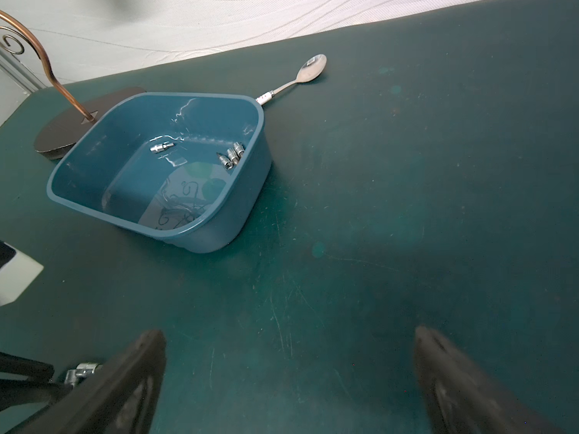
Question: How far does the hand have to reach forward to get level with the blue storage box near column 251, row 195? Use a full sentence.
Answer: Along where the gripper points, the separation between its tips and the blue storage box near column 251, row 195 is 0.183 meters.

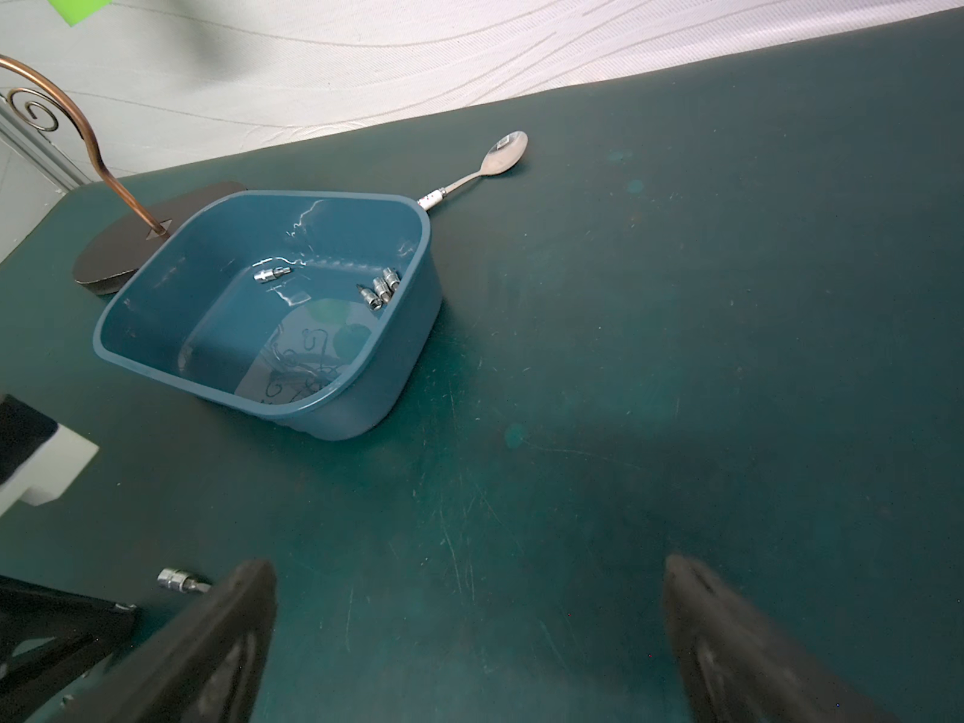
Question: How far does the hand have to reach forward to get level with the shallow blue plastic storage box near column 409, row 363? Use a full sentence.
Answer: Along where the gripper points, the separation between its tips and the shallow blue plastic storage box near column 409, row 363 is 0.182 meters.

